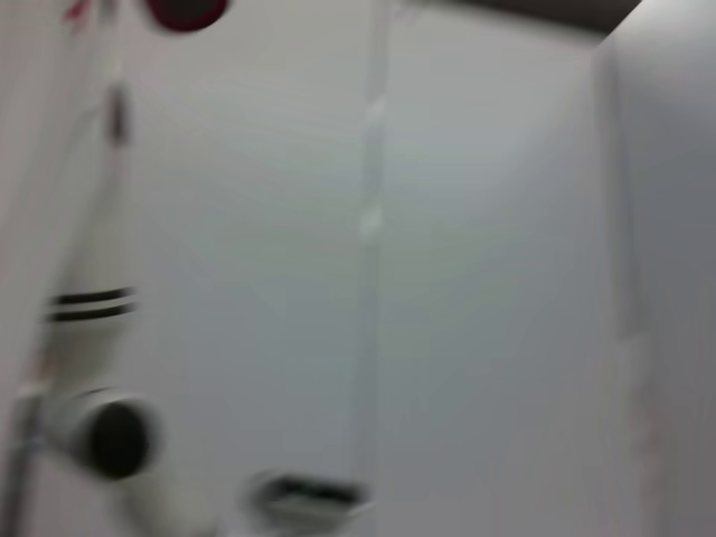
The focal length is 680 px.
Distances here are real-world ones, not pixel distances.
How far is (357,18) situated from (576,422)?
682 mm

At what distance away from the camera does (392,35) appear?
105.7cm

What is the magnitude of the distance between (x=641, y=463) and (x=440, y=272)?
38.4 centimetres

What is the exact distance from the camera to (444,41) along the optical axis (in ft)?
3.529

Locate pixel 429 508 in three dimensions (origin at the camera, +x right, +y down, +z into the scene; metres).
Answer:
(0.082, 0.308, 0.881)

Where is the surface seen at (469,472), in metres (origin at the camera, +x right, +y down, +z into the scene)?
(0.138, 0.269, 0.904)

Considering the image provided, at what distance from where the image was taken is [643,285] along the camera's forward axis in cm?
95.5

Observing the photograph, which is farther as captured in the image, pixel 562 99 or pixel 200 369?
pixel 562 99

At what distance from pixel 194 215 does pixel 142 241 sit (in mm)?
74

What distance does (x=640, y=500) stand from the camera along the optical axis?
3.079ft

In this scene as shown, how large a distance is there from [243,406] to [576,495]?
0.465 metres

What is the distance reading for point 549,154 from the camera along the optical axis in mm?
1065

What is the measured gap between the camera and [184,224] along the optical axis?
2.973 ft

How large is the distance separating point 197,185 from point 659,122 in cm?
64.2

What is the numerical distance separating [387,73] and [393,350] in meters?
0.425

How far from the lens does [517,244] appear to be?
100.9 cm

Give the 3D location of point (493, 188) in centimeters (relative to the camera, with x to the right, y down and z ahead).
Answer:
(19.4, -12.4, 102.6)

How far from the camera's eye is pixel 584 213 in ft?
3.441

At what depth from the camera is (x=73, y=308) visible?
477mm
